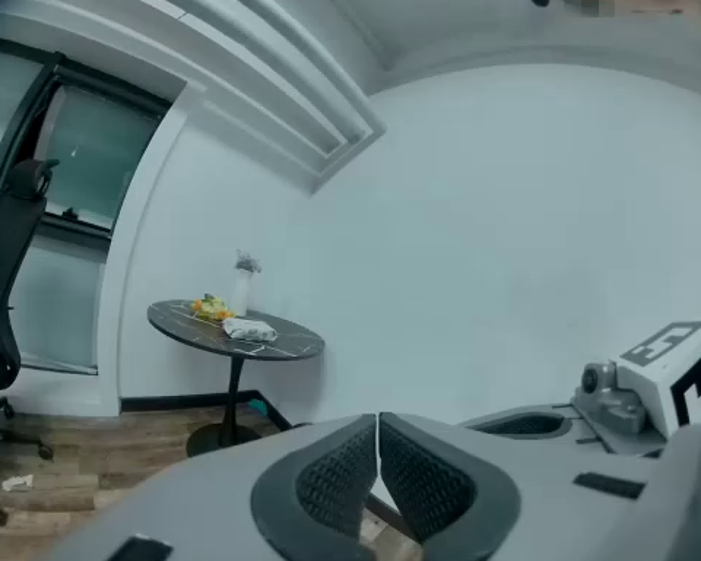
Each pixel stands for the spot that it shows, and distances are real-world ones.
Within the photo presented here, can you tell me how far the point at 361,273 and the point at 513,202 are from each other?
29.70 inches

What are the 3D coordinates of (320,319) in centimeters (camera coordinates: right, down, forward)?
(-17.2, 21.7, 123.4)

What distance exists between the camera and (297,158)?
147.7 cm

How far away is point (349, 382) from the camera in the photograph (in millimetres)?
997

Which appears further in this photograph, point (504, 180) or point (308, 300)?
point (308, 300)

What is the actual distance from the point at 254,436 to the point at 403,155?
5.931 ft

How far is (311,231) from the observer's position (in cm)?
149.7

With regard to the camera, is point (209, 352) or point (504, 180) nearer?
point (504, 180)

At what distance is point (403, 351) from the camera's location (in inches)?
33.88

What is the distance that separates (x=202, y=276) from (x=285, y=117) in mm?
1154

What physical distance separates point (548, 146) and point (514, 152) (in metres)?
0.148

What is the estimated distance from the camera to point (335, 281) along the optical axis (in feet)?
4.033

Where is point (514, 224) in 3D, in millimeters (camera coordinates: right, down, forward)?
(607, -231, 694)

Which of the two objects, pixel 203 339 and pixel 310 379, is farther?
pixel 310 379

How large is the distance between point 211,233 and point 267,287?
497 mm

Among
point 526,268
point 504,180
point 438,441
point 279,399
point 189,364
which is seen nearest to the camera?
point 438,441

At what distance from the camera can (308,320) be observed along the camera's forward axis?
1296 millimetres

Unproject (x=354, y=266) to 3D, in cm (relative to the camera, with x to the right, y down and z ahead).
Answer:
(1.8, -7.4, 116.2)

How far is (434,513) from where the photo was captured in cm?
4.7

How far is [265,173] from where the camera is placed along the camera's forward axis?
1343 millimetres

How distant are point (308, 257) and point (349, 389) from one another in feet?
2.804

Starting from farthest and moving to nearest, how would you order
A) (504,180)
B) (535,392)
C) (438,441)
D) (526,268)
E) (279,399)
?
(279,399), (504,180), (526,268), (535,392), (438,441)

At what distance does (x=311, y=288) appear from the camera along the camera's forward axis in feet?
4.424
